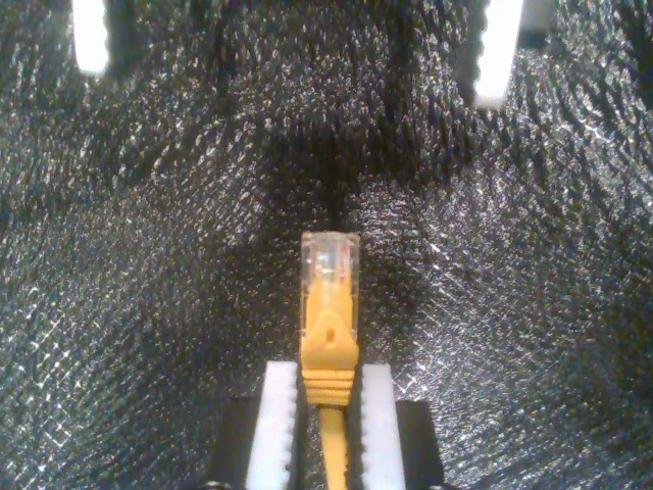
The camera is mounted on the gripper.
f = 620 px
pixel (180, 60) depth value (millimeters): 400
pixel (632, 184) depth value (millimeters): 390
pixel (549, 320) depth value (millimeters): 389
